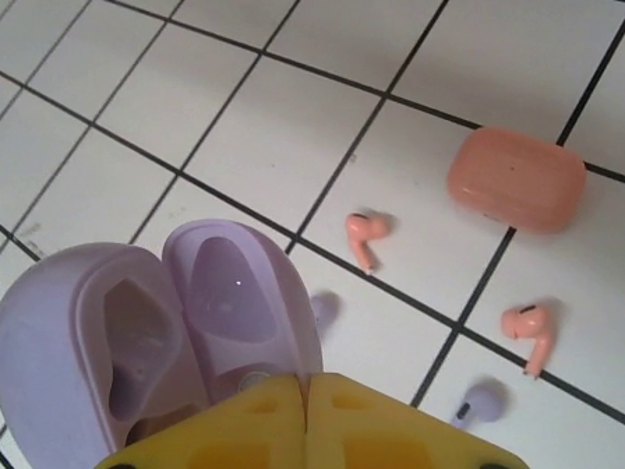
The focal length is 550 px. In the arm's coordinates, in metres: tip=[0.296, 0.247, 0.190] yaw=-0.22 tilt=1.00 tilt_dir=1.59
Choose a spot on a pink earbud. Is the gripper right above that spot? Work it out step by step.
Pink earbud: pixel (528, 323)
Going straight down, the gripper lands at: (446, 462)
Offset right in the picture ~ 0.045 m
Offset up in the picture ~ 0.053 m
Picture right, in the arm's axes = (cos(yaw), sin(yaw)) = (cos(-0.22), sin(-0.22)) = (0.976, -0.218)
Picture up, in the arm's axes = (-sin(yaw), cos(yaw)) = (0.218, 0.976)
Move = offset right * picture right + offset up * picture up = 0.045 * (0.976, -0.218) + 0.053 * (0.218, 0.976) = (0.055, 0.042) m
Goal = tip + move = (0.296, 0.247) + (0.055, 0.042) = (0.351, 0.289) m
Length of the move = sqrt(0.055**2 + 0.042**2) = 0.069 m
Lined up (within 0.02 m)? 0.069 >= 0.02, so no
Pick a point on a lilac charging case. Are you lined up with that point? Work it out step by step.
Lilac charging case: pixel (116, 341)
Going straight down, the gripper lands at: (446, 462)
Offset right in the picture ~ -0.021 m
Offset up in the picture ~ 0.008 m
Picture right, in the arm's axes = (cos(yaw), sin(yaw)) = (cos(-0.22), sin(-0.22)) = (0.976, -0.218)
Picture up, in the arm's axes = (-sin(yaw), cos(yaw)) = (0.218, 0.976)
Move = offset right * picture right + offset up * picture up = -0.021 * (0.976, -0.218) + 0.008 * (0.218, 0.976) = (-0.019, 0.012) m
Goal = tip + move = (0.296, 0.247) + (-0.019, 0.012) = (0.277, 0.259) m
Length of the move = sqrt((-0.019)**2 + 0.012**2) = 0.022 m
Lined up (within 0.02 m)? 0.022 >= 0.02, so no
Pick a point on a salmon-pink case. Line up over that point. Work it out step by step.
Salmon-pink case: pixel (509, 176)
Going straight down, the gripper lands at: (446, 462)
Offset right in the picture ~ 0.049 m
Offset up in the picture ~ 0.120 m
Picture right, in the arm's axes = (cos(yaw), sin(yaw)) = (cos(-0.22), sin(-0.22)) = (0.976, -0.218)
Picture up, in the arm's axes = (-sin(yaw), cos(yaw)) = (0.218, 0.976)
Move = offset right * picture right + offset up * picture up = 0.049 * (0.976, -0.218) + 0.120 * (0.218, 0.976) = (0.074, 0.106) m
Goal = tip + move = (0.296, 0.247) + (0.074, 0.106) = (0.370, 0.353) m
Length of the move = sqrt(0.074**2 + 0.106**2) = 0.129 m
Already lined up (within 0.02 m)? 0.129 >= 0.02, so no
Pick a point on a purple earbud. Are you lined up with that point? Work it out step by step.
Purple earbud: pixel (482, 404)
Going straight down, the gripper lands at: (446, 462)
Offset right in the picture ~ 0.019 m
Offset up in the picture ~ 0.023 m
Picture right, in the arm's axes = (cos(yaw), sin(yaw)) = (cos(-0.22), sin(-0.22)) = (0.976, -0.218)
Picture up, in the arm's axes = (-sin(yaw), cos(yaw)) = (0.218, 0.976)
Move = offset right * picture right + offset up * picture up = 0.019 * (0.976, -0.218) + 0.023 * (0.218, 0.976) = (0.024, 0.018) m
Goal = tip + move = (0.296, 0.247) + (0.024, 0.018) = (0.320, 0.265) m
Length of the move = sqrt(0.024**2 + 0.018**2) = 0.030 m
Lined up (within 0.02 m)? 0.030 >= 0.02, so no
